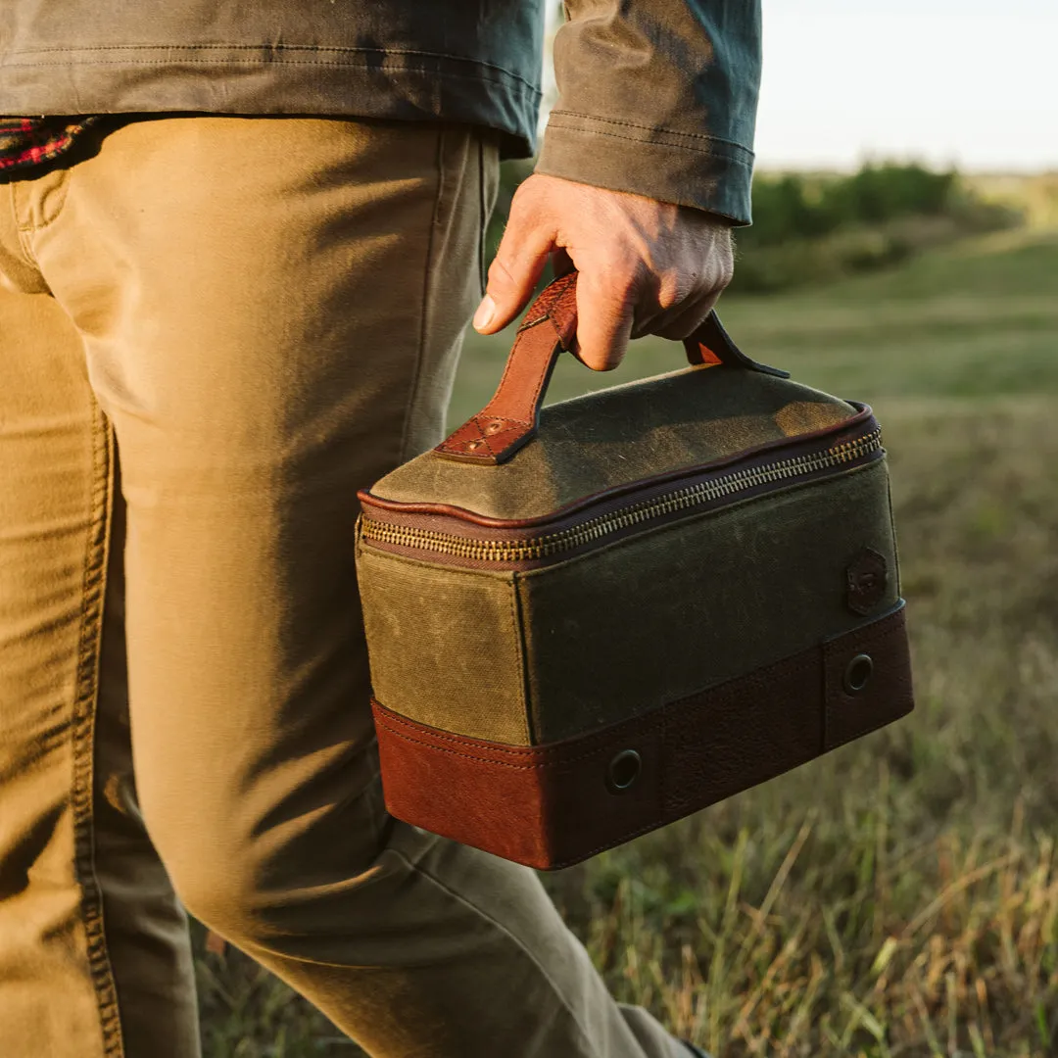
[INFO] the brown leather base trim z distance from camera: 1210 mm.
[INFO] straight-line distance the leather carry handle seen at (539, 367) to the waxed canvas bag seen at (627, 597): 138 mm.
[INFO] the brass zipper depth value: 1174 mm.
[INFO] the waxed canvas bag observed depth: 1174 mm.
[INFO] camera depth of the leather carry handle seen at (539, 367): 1194 mm.
